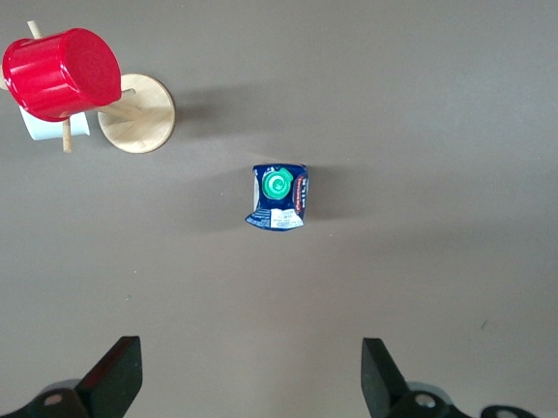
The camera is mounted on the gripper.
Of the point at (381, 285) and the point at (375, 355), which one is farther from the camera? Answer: point at (381, 285)
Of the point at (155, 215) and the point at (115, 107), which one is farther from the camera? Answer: point at (155, 215)
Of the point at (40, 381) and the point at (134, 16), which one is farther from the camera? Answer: point at (40, 381)
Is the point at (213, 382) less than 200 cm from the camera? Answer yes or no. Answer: yes
